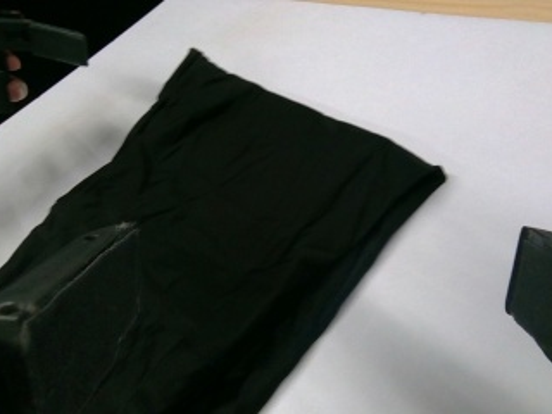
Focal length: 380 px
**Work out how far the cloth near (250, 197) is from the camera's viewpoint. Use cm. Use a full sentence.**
The range from the camera to the cloth near (250, 197) is 23.2 centimetres.

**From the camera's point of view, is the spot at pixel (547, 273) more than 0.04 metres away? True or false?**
true

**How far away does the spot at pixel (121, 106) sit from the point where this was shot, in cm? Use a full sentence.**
In camera coordinates, the spot at pixel (121, 106) has a depth of 39.1 centimetres.

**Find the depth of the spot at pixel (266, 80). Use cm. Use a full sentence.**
The spot at pixel (266, 80) appears at a camera distance of 32.0 centimetres.

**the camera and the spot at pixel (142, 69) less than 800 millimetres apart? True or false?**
true

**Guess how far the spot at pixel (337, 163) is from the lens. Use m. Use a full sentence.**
The camera sees the spot at pixel (337, 163) at a depth of 0.217 metres.

